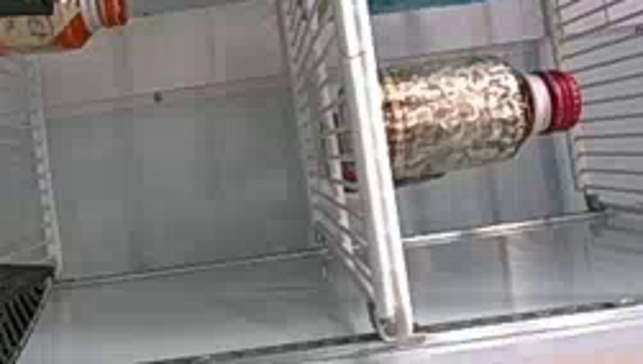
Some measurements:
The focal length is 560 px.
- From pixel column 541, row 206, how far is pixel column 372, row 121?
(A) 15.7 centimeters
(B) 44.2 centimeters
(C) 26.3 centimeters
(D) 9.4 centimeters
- (B) 44.2 centimeters
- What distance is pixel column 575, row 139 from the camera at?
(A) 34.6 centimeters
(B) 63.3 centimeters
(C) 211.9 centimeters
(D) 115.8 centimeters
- (B) 63.3 centimeters
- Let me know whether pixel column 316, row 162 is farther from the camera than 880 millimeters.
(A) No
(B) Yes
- (A) No
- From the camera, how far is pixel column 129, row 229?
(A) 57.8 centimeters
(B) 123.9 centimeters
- (A) 57.8 centimeters
